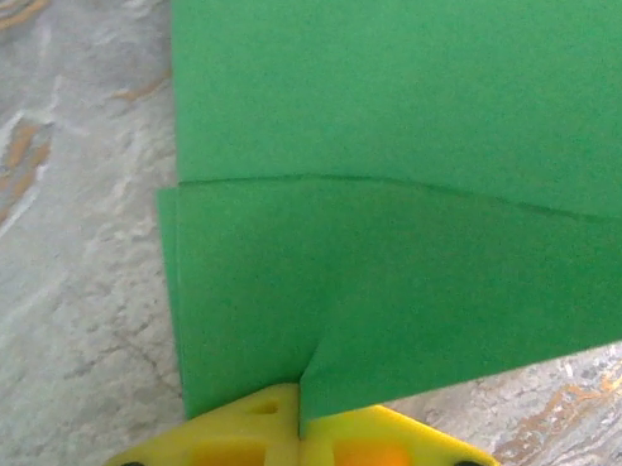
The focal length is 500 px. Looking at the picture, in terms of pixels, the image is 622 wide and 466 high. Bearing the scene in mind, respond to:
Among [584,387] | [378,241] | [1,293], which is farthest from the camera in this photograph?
[584,387]

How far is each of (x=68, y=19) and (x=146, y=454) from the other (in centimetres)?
6.2

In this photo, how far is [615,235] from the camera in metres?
0.12

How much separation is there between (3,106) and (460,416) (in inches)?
4.16

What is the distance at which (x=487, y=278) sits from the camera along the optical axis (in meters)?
0.11

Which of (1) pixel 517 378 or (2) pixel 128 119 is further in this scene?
(1) pixel 517 378

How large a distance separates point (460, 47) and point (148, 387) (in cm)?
8.3

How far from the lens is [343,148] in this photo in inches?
3.47

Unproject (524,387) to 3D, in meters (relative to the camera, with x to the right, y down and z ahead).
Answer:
(0.049, 0.035, 0.116)

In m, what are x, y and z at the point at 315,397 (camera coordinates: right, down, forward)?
(0.001, 0.027, 0.083)

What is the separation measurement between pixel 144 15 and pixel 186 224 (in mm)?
33

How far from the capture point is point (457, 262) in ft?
0.34

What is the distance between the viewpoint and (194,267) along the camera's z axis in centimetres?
8.3

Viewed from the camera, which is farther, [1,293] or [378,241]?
[378,241]

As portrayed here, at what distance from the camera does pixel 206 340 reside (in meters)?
0.09

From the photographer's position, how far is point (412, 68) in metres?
0.09

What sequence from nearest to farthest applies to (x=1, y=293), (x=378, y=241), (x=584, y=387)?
(x=1, y=293) → (x=378, y=241) → (x=584, y=387)

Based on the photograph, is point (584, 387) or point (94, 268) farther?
point (584, 387)

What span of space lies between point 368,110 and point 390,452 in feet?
0.18

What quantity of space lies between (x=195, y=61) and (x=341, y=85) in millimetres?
25

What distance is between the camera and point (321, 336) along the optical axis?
94 mm

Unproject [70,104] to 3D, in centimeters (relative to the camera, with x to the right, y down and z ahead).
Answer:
(-3.6, -1.9, 7.2)

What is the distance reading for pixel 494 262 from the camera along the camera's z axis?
106 millimetres
